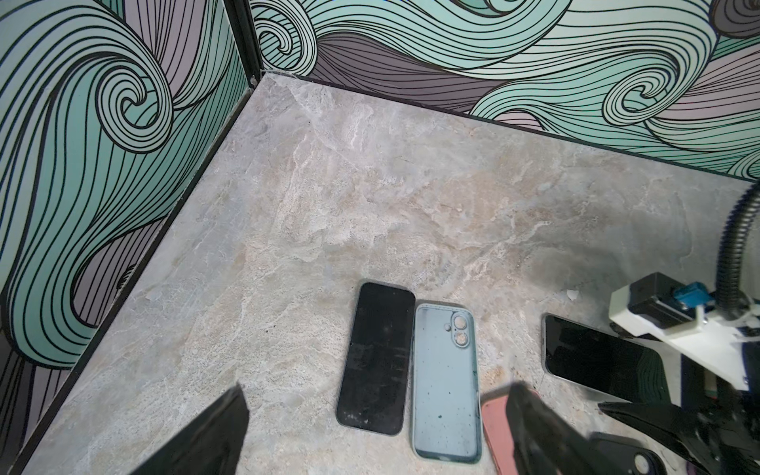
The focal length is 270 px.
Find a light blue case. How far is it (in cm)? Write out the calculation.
Location: (444, 383)
Opposite edges: (412, 383), (477, 383)
Size in the image = 477 - 412 = 65 px
Physical size: about 7.6 cm
Depth = focal length * physical size / size in the image = 270 * 7.6 / 65 = 31.6 cm
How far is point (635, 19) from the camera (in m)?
0.404
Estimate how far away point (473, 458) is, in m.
0.273
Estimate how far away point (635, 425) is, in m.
0.262
